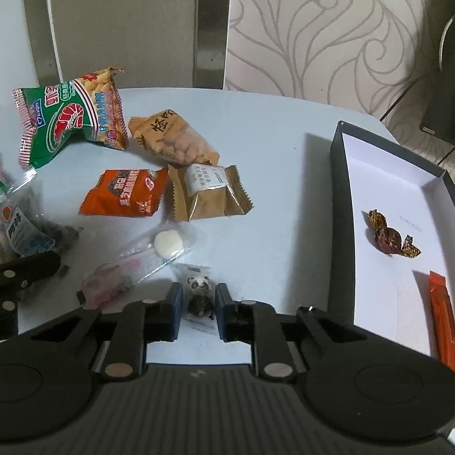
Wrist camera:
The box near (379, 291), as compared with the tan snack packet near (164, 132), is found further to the right in the image.
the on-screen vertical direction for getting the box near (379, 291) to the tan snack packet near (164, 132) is up
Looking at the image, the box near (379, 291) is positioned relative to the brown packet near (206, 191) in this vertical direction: down.
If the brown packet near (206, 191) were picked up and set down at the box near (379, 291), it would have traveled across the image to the right.
